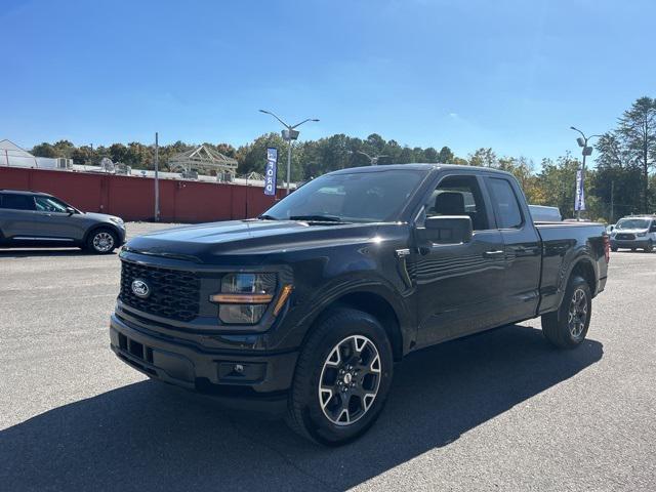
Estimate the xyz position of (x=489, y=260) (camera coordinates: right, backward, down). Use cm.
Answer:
(141, -436, 13)

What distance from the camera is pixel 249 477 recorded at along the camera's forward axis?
2.88 metres

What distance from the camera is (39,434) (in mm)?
3328

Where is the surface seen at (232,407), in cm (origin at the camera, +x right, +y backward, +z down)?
(-55, -287, 93)

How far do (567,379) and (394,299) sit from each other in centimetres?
234

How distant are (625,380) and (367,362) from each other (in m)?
2.95

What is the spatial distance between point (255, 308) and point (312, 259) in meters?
0.46

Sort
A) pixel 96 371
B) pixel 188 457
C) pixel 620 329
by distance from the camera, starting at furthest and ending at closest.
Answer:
pixel 620 329
pixel 96 371
pixel 188 457

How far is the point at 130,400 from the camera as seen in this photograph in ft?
12.8

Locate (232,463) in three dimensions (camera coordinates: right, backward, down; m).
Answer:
(-0.58, -3.02, 1.31)

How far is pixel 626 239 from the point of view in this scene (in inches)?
1027

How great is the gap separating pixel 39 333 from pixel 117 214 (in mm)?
30509

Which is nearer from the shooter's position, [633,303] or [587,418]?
[587,418]

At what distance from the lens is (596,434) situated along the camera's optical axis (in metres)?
3.57

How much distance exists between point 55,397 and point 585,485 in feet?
12.4

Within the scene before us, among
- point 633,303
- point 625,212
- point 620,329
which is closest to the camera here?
point 620,329

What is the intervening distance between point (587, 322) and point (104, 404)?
5265 mm

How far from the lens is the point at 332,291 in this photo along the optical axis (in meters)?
3.13

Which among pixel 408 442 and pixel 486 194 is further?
pixel 486 194

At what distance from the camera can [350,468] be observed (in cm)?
300

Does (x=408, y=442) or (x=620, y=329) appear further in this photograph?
(x=620, y=329)

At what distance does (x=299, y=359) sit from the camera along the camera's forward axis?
9.87 feet

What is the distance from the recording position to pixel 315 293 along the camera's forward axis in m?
3.04
